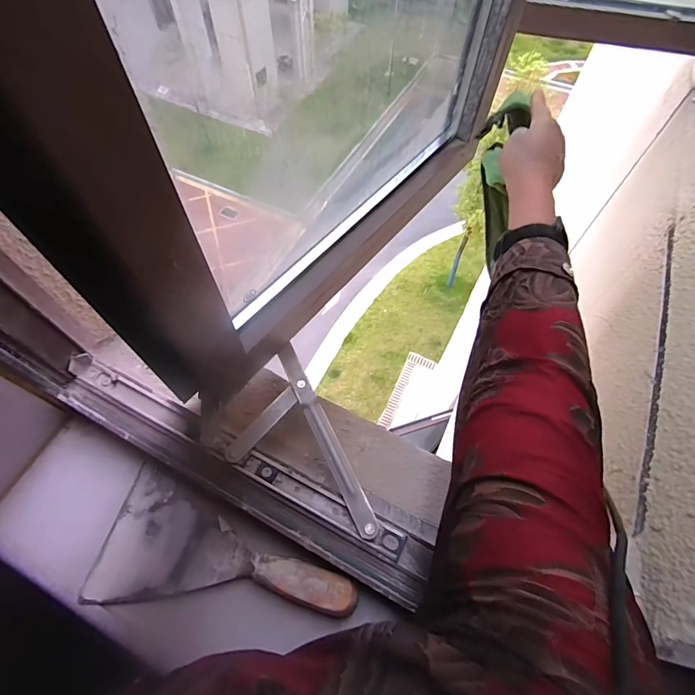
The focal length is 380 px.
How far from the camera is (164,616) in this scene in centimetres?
29.8

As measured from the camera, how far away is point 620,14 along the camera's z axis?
0.720 m

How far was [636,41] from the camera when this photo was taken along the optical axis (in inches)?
29.83

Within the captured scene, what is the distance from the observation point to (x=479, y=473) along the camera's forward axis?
23.1 cm

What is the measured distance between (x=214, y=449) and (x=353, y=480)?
0.128m

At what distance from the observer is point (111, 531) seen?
1.087ft

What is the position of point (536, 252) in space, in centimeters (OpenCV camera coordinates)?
(16.9, -8.5, 34.3)

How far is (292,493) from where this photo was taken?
1.096ft

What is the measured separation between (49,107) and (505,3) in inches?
17.93

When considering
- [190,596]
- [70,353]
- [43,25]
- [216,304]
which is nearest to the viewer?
[43,25]

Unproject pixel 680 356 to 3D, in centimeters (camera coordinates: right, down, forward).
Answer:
(36.5, 0.9, 41.9)

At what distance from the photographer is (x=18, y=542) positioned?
1.085 feet

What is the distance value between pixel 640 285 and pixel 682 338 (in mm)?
203

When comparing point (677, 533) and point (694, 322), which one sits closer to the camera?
point (677, 533)

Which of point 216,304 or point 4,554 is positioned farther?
point 4,554

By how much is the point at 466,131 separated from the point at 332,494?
0.475 meters

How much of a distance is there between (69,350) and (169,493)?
0.169m

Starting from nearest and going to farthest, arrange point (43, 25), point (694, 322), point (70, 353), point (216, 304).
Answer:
1. point (43, 25)
2. point (216, 304)
3. point (70, 353)
4. point (694, 322)

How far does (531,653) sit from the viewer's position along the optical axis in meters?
0.144

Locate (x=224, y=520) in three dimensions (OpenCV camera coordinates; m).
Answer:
(-0.105, 0.148, 0.327)

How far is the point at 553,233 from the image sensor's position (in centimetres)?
36.1

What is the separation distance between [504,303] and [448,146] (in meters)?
0.283

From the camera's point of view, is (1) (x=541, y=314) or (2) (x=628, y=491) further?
(2) (x=628, y=491)
